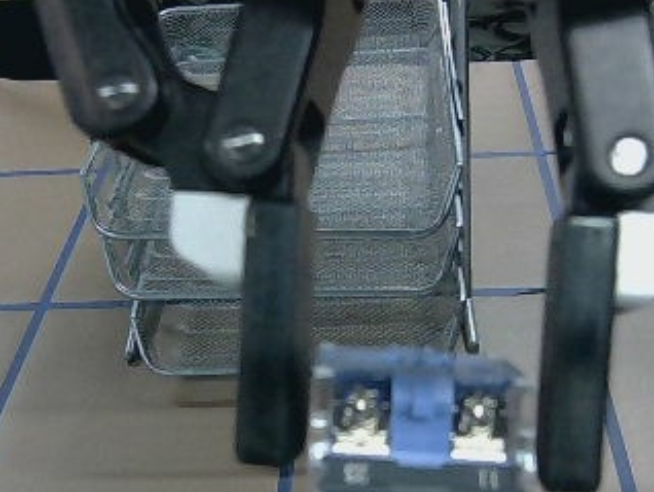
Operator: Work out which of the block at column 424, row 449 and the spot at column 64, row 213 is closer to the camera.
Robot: block at column 424, row 449
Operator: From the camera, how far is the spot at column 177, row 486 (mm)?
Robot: 678
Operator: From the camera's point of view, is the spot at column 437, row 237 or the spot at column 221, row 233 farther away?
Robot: spot at column 437, row 237
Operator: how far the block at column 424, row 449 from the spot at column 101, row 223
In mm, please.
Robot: 587
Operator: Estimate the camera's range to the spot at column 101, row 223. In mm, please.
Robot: 687
